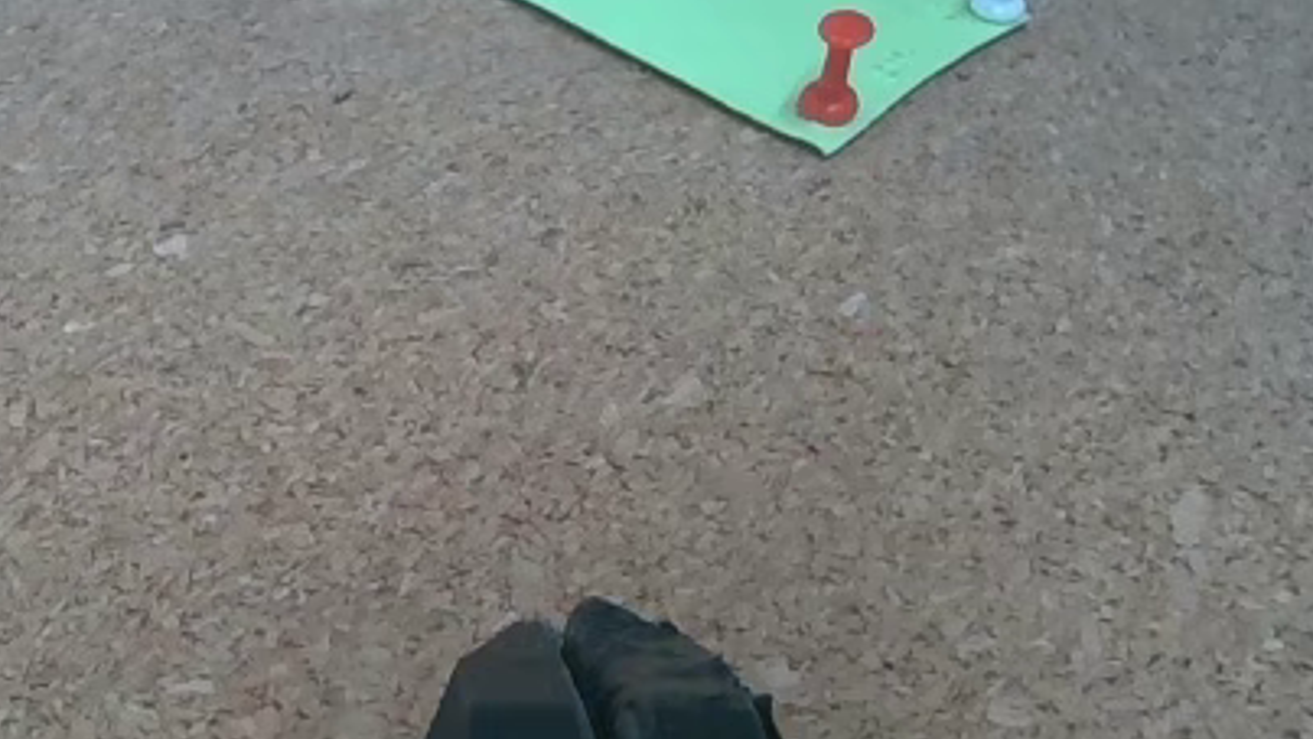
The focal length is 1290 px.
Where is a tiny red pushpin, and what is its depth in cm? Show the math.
Location: (835, 63)
Opposite edges: (824, 125), (849, 11)
Size in pixels = sqrt((849 - 824)**2 + (125 - 11)**2) = 117 px
True size ~ 1.5 cm
Depth = focal length * true size / size in pixels = 1290 * 1.5 / 117 = 16.5 cm
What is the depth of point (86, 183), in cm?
15.5
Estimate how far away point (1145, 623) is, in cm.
11.2
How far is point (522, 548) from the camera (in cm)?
11.7
